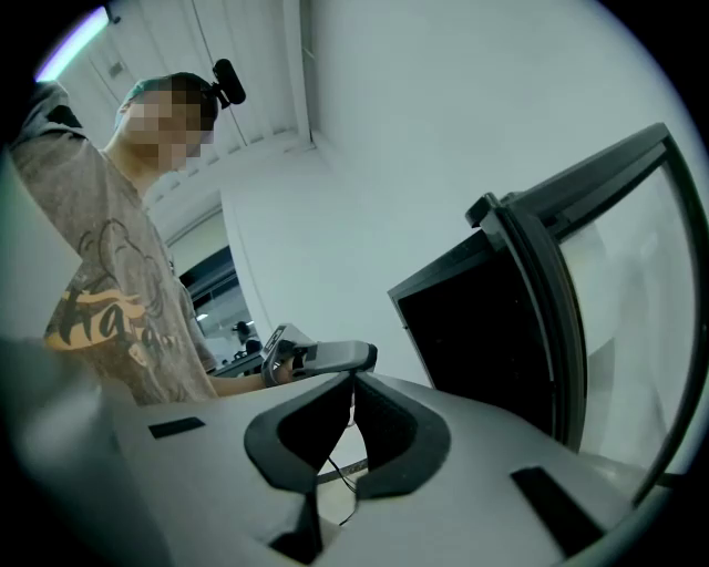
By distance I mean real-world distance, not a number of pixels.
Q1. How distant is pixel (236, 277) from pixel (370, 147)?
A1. Approx. 1.46 m

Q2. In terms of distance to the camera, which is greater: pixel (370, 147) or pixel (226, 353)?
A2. Pixel (226, 353)

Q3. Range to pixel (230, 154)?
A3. Approx. 1.17 m

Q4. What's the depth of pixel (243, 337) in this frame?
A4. Approx. 1.25 m

